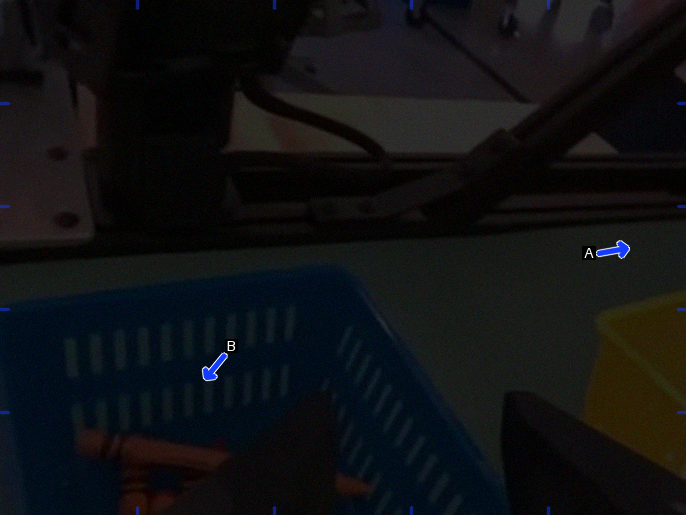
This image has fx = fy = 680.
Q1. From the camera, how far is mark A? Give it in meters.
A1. 0.395 m

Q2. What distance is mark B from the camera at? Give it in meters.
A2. 0.220 m

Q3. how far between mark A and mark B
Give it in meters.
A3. 0.278 m

